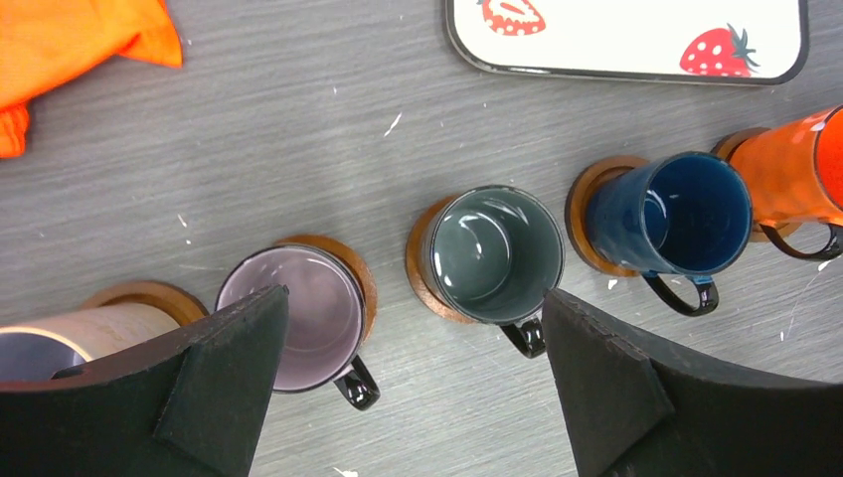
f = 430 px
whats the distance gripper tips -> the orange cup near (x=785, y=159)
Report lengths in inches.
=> Estimated at 14.1 in.
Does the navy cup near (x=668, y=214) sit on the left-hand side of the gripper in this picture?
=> No
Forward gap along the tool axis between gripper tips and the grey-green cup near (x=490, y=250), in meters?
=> About 0.144 m.
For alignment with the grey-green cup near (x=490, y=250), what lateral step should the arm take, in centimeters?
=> Roughly 6.1 cm to the right for the grey-green cup near (x=490, y=250).
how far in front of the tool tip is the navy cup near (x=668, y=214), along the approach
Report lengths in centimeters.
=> Still 17.7 cm.
